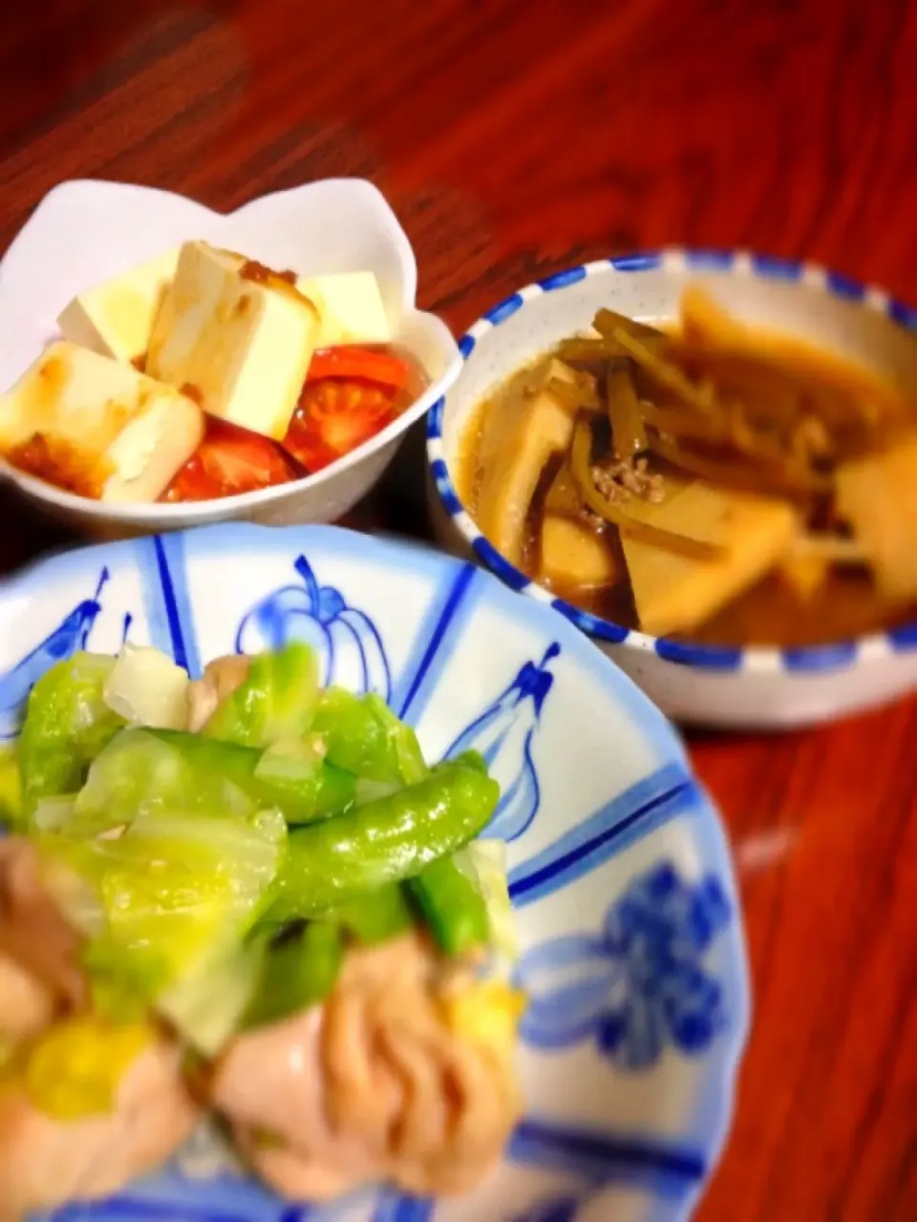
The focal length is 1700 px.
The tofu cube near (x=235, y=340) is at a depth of 38 cm.
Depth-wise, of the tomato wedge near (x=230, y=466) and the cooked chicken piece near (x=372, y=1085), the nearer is the cooked chicken piece.
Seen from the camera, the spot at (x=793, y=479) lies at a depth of 37 cm.
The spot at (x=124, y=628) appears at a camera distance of 36 cm.
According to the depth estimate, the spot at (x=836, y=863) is 35 cm from the camera.
